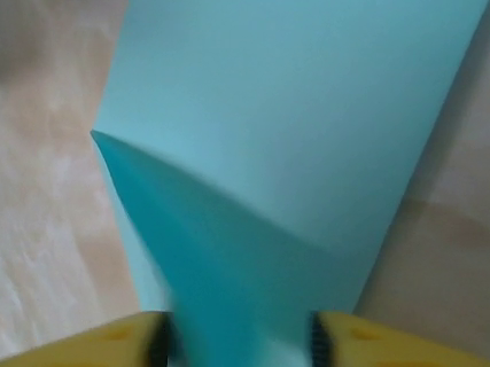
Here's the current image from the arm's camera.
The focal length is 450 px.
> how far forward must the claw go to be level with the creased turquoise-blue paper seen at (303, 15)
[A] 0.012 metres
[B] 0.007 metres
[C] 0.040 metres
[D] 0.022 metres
[C]
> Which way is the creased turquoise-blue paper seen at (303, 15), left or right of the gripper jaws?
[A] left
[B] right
[B]
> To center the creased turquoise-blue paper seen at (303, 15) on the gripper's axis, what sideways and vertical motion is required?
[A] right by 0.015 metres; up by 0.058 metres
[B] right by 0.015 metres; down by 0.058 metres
[A]
